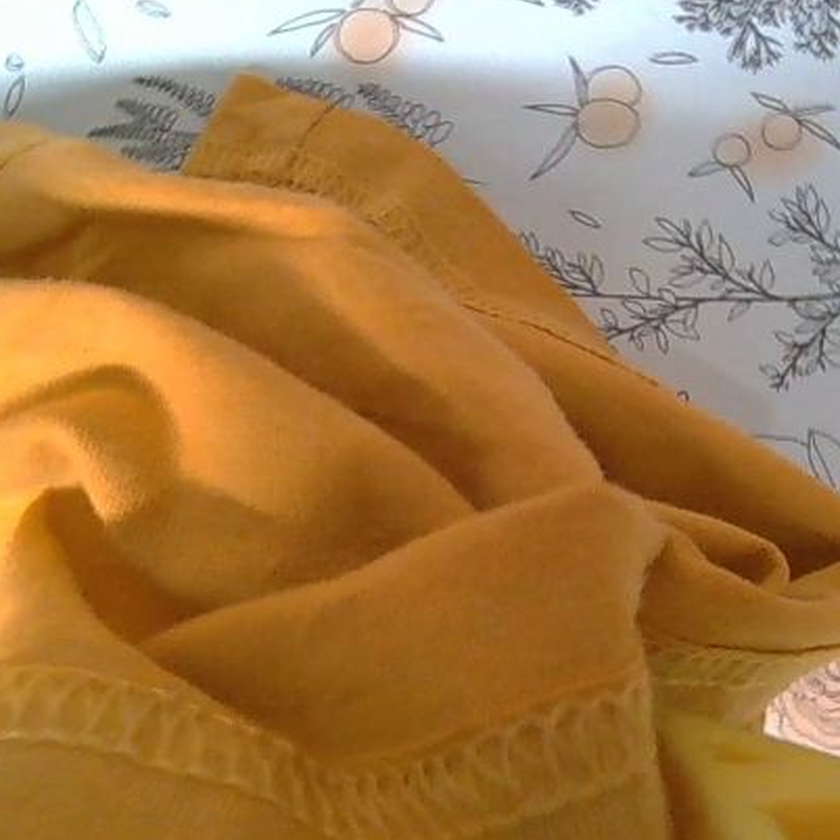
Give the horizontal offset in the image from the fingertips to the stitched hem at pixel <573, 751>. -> 0.006 m to the right.
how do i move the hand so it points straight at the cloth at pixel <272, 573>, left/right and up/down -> About 0.023 m to the left and 0.022 m up.
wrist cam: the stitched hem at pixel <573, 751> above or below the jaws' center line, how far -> That's 0.020 m up, gripper frame.
